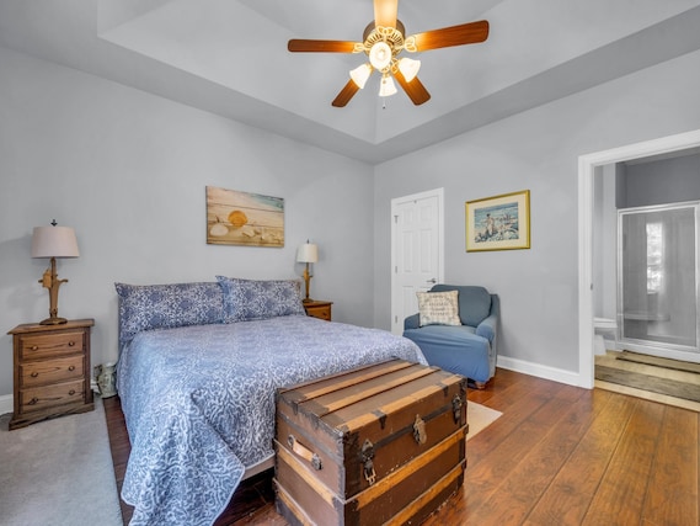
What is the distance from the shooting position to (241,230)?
3.70 meters

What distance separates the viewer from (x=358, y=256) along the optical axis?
4.95 m

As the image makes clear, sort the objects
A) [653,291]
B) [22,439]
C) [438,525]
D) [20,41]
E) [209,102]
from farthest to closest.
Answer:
1. [653,291]
2. [209,102]
3. [20,41]
4. [22,439]
5. [438,525]

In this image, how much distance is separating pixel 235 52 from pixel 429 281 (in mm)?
3322

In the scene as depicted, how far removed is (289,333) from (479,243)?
8.36 ft

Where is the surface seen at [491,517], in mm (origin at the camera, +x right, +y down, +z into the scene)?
(622, 1121, 1472)

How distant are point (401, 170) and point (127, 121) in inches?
131

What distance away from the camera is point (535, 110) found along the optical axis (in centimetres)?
345

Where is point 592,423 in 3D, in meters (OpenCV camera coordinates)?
(1.71, 1.13, 2.37)

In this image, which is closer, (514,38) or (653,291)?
(514,38)

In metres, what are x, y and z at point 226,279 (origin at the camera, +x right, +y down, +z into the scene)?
(-1.19, 0.16, 3.19)

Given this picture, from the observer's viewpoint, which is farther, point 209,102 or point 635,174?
point 635,174

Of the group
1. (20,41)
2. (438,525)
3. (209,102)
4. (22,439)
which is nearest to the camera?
(438,525)

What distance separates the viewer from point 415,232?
4594 millimetres

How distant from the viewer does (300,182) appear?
14.0ft

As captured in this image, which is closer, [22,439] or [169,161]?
[22,439]

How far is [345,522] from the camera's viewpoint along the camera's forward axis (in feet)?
3.85

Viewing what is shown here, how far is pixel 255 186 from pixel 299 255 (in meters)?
0.96

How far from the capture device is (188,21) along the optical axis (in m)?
2.73

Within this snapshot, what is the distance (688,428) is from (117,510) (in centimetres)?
342

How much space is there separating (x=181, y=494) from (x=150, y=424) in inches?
11.3

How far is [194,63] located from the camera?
111 inches

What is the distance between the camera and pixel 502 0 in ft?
9.51
